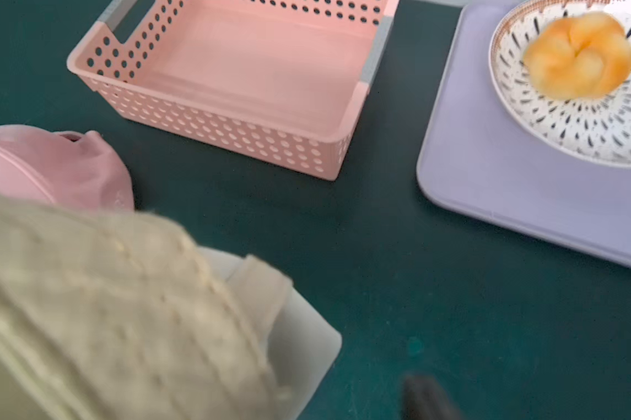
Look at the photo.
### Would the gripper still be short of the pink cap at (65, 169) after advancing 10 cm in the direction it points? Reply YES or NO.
YES

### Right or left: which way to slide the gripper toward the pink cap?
left

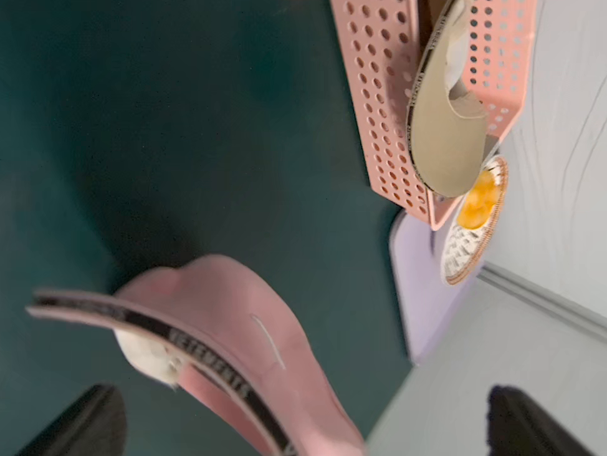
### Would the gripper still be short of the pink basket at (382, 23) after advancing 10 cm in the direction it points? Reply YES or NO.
YES

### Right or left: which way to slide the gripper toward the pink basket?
right

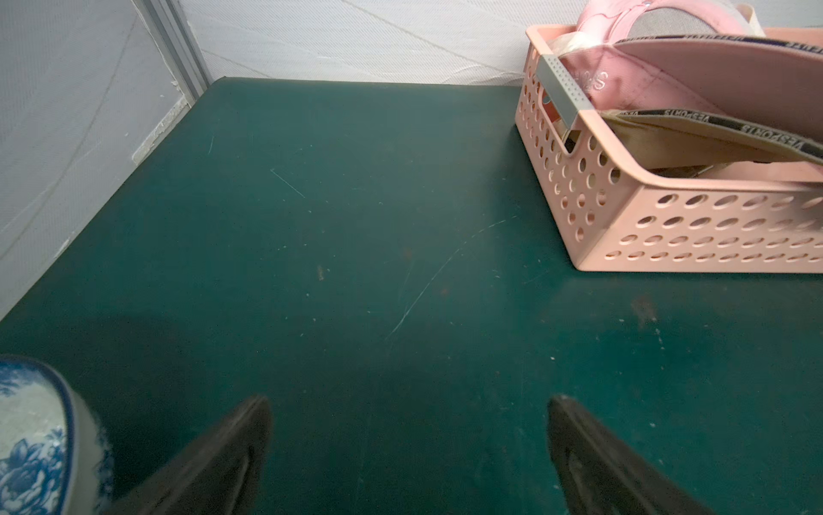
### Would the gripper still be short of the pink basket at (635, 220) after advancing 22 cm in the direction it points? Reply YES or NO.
NO

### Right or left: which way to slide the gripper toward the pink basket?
right

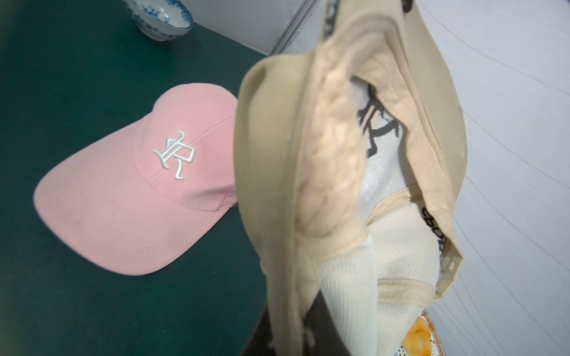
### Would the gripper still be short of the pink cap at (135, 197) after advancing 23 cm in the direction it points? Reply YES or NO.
NO

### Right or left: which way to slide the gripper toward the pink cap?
left

